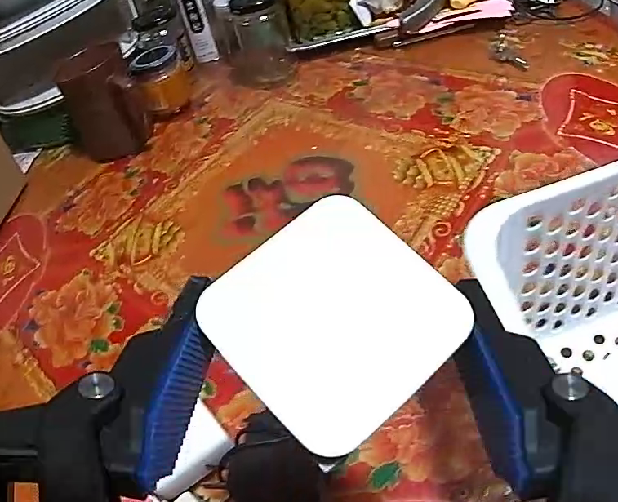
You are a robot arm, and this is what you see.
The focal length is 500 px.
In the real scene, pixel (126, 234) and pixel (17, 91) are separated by 29.7 centimeters, point to point.
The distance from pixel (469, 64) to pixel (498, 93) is 6.7 centimeters.
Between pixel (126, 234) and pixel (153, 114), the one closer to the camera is pixel (126, 234).
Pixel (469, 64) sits 51.5 centimeters from the camera.
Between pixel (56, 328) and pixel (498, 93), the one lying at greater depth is pixel (498, 93).
